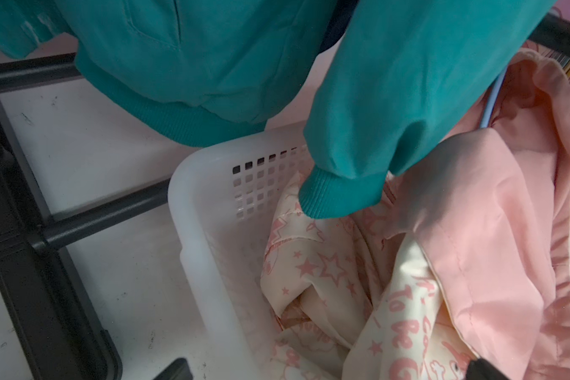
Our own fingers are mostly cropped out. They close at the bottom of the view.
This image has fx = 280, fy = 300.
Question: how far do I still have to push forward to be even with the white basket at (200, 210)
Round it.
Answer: 12 centimetres

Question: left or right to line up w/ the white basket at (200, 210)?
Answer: Left

